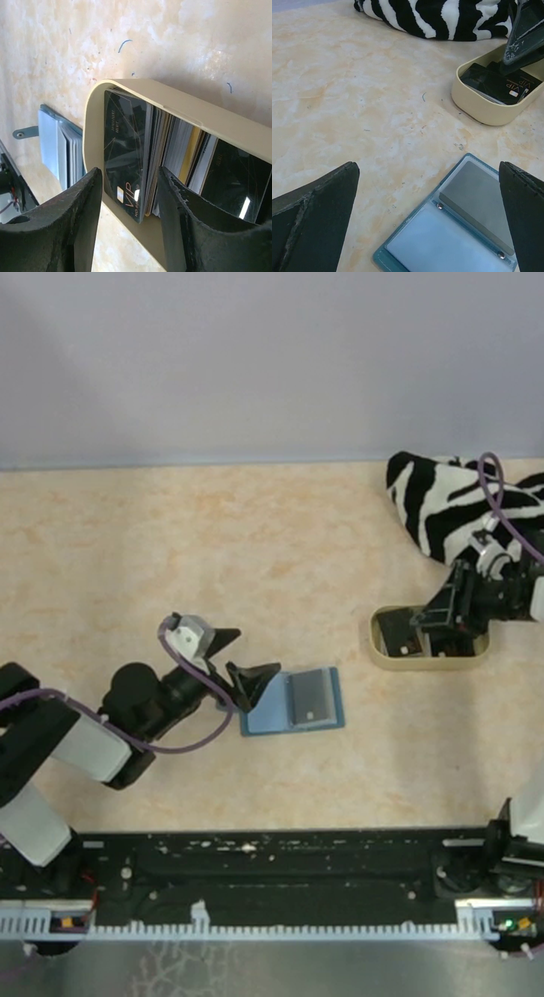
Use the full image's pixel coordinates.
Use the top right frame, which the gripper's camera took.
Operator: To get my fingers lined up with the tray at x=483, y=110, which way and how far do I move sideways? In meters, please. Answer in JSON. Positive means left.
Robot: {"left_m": -0.073}
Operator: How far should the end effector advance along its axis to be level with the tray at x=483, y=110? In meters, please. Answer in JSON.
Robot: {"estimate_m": 0.151}
